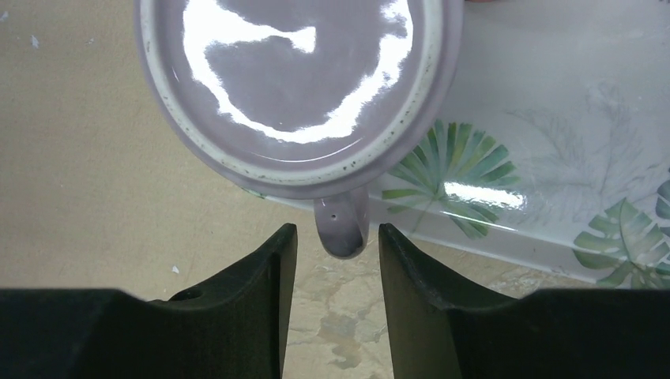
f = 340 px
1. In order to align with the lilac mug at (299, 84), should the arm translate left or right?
Left
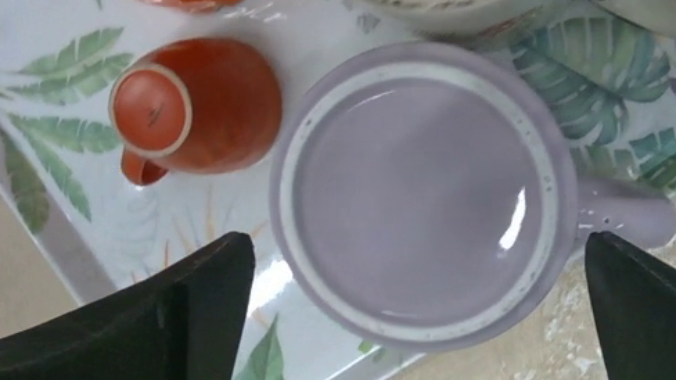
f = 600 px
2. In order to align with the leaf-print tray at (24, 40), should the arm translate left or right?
Left
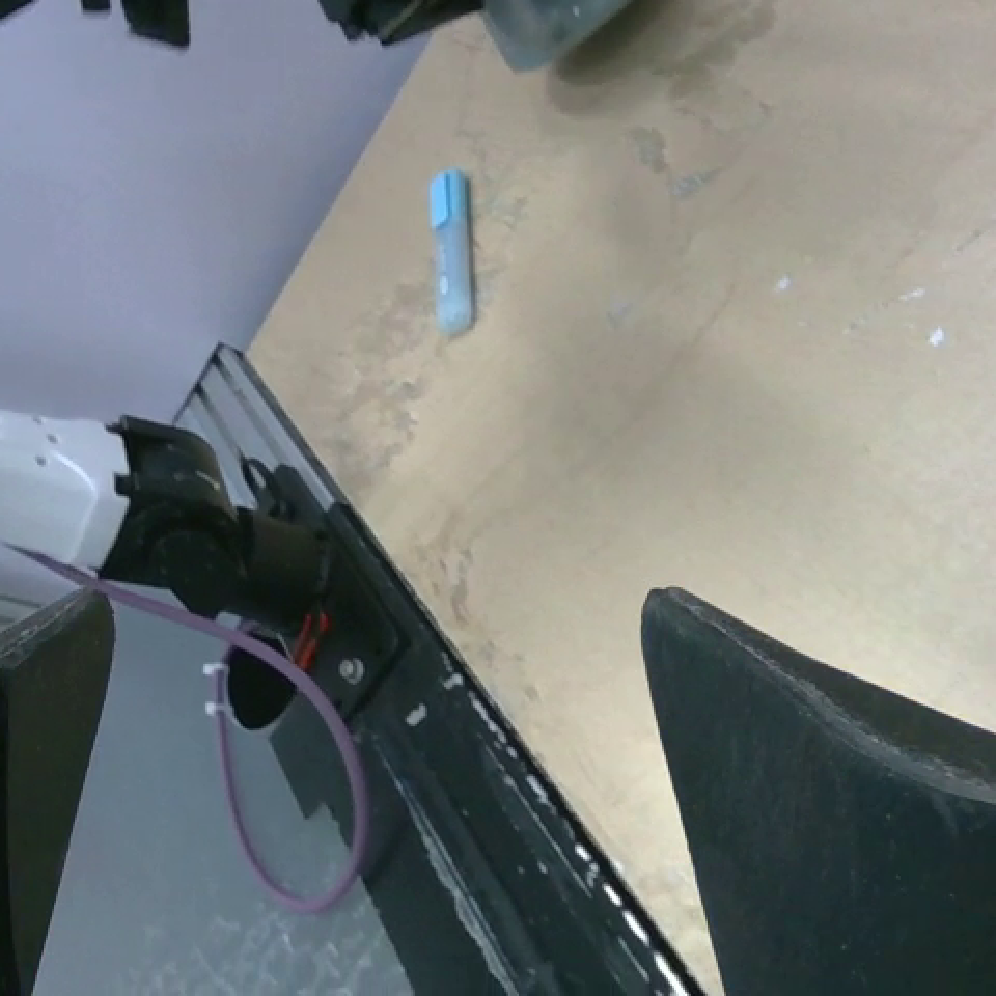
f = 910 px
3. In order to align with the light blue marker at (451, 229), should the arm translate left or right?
Right
